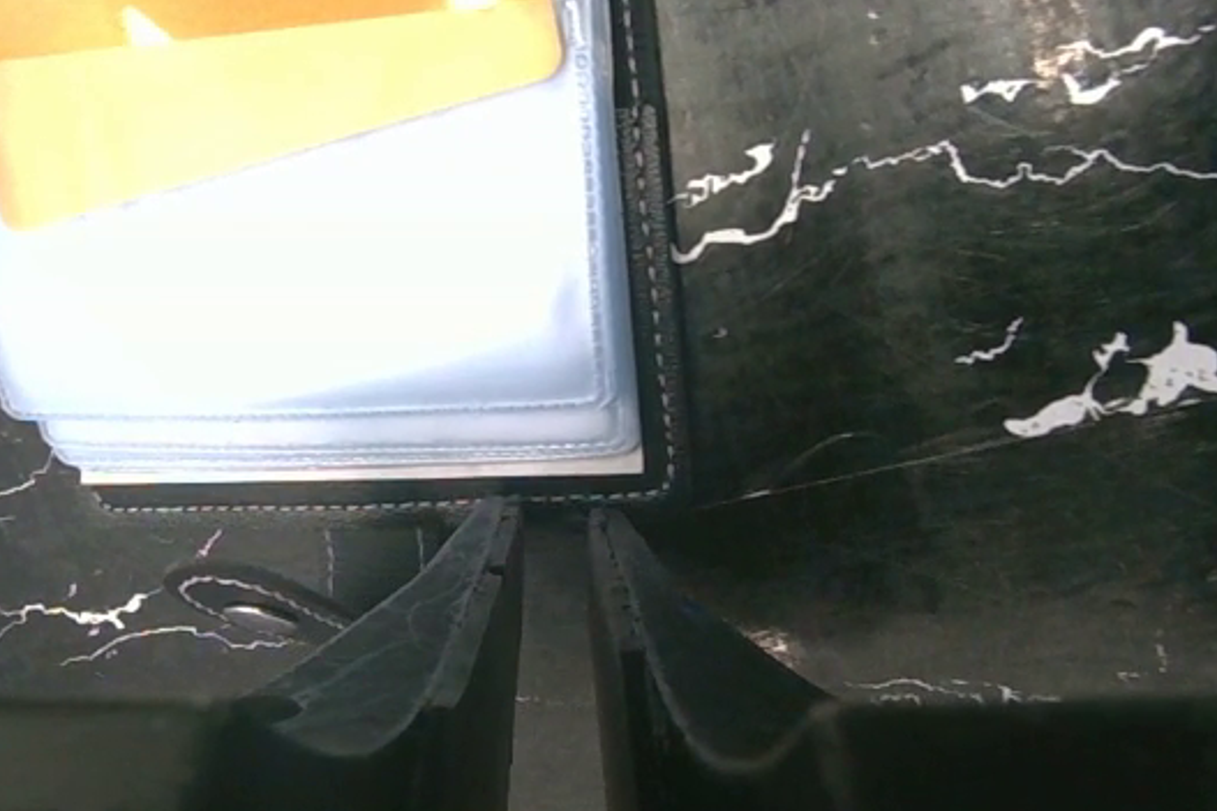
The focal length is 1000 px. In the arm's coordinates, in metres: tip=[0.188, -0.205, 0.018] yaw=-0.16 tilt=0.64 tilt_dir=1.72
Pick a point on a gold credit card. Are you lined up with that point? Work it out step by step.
Gold credit card: at (227, 3)
Where the gripper would land if it went straight down: (556, 515)
Offset right in the image ≈ -0.041 m
Offset up in the image ≈ 0.072 m
Image right, in the arm's axes = (cos(yaw), sin(yaw)) = (cos(-0.16), sin(-0.16)) = (0.987, -0.159)
Image up, in the arm's axes = (-sin(yaw), cos(yaw)) = (0.159, 0.987)
Move = offset right × image right + offset up × image up = -0.041 × (0.987, -0.159) + 0.072 × (0.159, 0.987) = (-0.029, 0.078) m
New position = tip + move = (0.188, -0.205) + (-0.029, 0.078) = (0.159, -0.127) m
Distance to move = √((-0.029)² + 0.078²) = 0.083 m
Lined up (within 0.02 m)? 0.083 ≥ 0.02, so no
